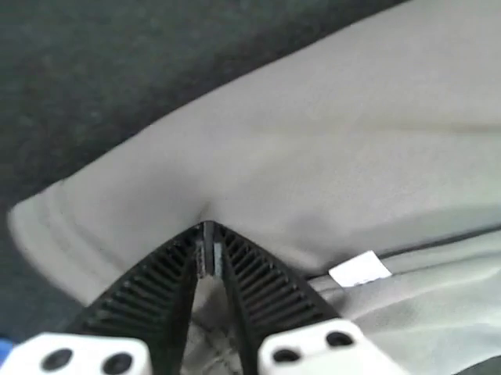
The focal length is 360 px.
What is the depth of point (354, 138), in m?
0.139
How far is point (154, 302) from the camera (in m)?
0.101
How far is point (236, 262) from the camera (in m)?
0.122
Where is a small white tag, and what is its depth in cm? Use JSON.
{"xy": [364, 269], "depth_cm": 15.5}
